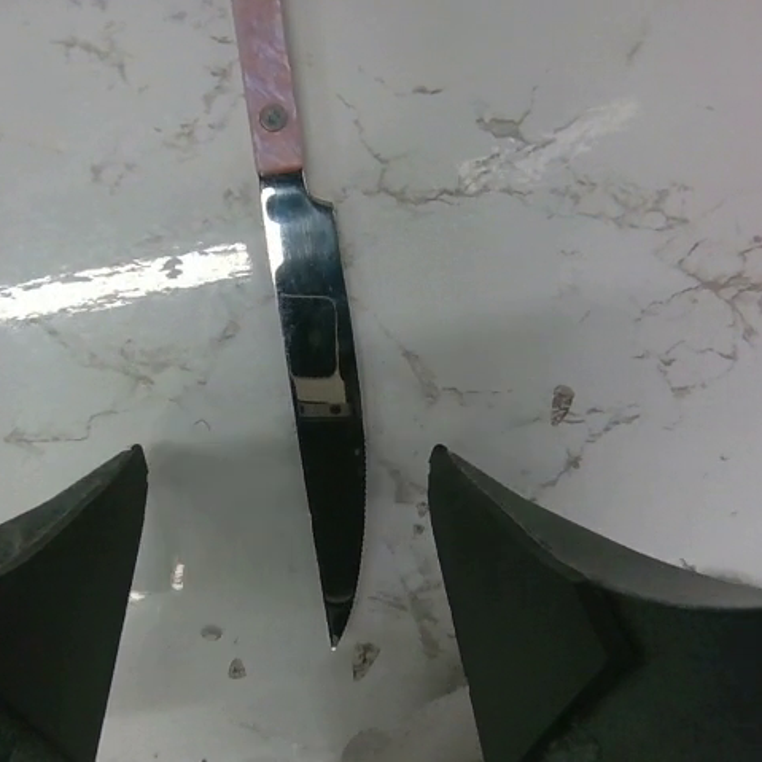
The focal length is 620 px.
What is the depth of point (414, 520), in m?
0.16
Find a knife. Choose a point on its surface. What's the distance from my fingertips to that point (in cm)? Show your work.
Where the fingertips would meet: at (286, 468), depth ≈ 14.9 cm
Knife: at (303, 244), depth ≈ 15.6 cm
Ahead = object depth − fingertip depth = 15.6 − 14.9 = 0.7 cm
Right of the fingertips ≈ 0.4 cm
Down from the fingertips ≈ -5.5 cm
Total distance = √(ahead² + right² + down²) = √(0.7² + 0.4² + (-5.5)²) = 5.6 cm
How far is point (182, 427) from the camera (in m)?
0.16
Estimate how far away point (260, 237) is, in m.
0.16
